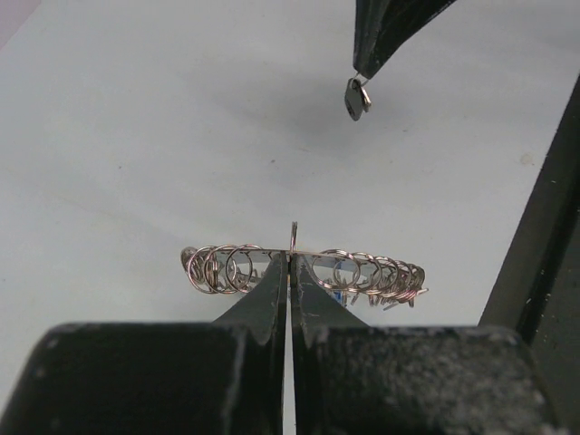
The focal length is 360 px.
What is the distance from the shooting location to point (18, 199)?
411mm

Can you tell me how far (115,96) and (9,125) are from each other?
0.470 ft

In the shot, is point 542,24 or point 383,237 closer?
point 383,237

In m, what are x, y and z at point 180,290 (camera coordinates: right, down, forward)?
(-0.112, 0.070, 0.352)

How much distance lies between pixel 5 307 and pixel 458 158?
1.629 feet

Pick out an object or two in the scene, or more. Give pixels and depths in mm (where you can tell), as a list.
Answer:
- small key (356, 98): 253 mm
- keyring (362, 269)

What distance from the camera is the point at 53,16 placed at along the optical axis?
19.59 inches

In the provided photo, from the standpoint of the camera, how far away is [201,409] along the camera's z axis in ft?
0.099

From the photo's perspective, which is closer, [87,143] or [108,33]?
[87,143]

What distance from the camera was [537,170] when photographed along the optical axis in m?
0.345

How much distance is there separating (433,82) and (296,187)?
0.193 m

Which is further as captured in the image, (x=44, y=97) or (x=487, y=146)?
(x=44, y=97)

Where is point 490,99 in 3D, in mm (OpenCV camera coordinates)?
(211, -129, 374)

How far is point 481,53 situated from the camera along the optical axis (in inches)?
15.44

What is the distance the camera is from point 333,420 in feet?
0.108

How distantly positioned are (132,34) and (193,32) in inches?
3.38

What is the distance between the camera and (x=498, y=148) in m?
0.357

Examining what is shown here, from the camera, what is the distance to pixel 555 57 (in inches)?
14.91
